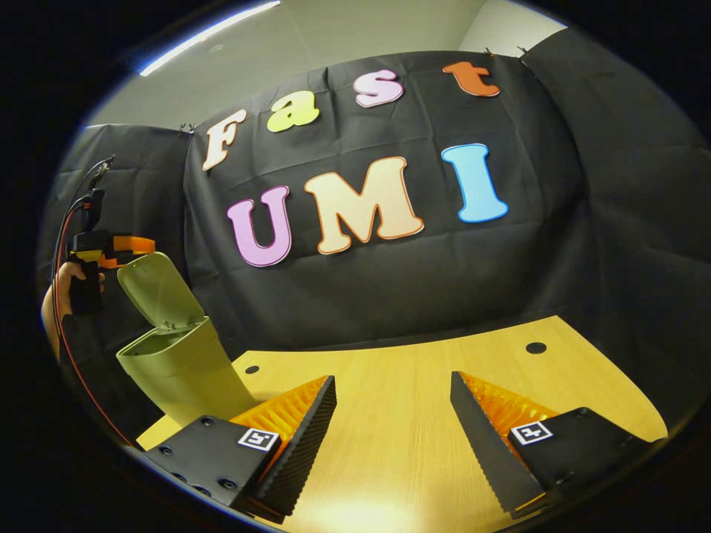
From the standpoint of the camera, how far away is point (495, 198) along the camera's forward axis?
0.67 metres

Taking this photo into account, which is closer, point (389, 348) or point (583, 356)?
point (583, 356)

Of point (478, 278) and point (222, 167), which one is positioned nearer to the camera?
point (478, 278)

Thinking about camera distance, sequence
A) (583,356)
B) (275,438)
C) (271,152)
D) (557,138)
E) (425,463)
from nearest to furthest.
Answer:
(275,438) < (425,463) < (583,356) < (557,138) < (271,152)

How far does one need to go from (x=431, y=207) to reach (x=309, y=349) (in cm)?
78.4

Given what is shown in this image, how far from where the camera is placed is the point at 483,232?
706 millimetres

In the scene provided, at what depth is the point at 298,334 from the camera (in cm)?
96.5

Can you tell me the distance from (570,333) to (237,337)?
1362 mm

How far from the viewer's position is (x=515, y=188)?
0.64 meters

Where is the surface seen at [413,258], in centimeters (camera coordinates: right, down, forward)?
(19.1, -3.2, 79.0)

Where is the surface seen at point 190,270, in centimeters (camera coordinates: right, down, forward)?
(-92.1, -0.3, 113.2)

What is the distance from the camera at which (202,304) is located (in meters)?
1.13

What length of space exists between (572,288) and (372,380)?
2.595ft

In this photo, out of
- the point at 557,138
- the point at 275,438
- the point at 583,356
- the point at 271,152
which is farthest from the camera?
the point at 271,152

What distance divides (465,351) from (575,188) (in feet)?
2.49

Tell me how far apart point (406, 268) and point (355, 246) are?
196 millimetres

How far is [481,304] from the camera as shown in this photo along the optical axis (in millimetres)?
752

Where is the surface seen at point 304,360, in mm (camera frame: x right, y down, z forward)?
(-175, 343, 741)

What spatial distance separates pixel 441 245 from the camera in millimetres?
757

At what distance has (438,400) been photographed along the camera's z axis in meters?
0.40

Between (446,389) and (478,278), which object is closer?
(446,389)

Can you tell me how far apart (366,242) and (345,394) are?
54.8 cm

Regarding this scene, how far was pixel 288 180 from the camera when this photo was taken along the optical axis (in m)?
0.90
